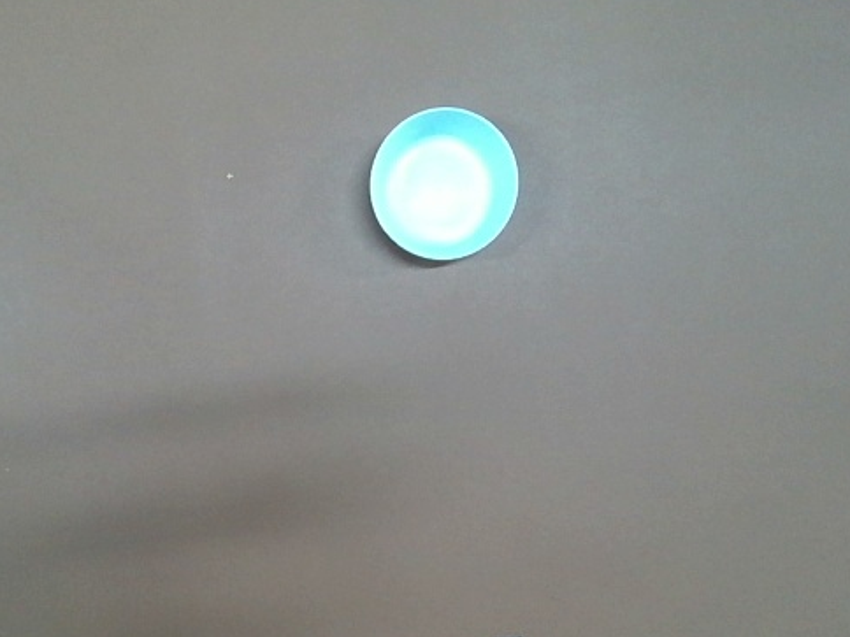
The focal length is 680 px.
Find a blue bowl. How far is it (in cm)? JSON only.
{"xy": [445, 181], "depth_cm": 58.5}
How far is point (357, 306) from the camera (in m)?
0.612
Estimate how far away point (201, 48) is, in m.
0.576
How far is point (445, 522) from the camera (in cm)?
64.5
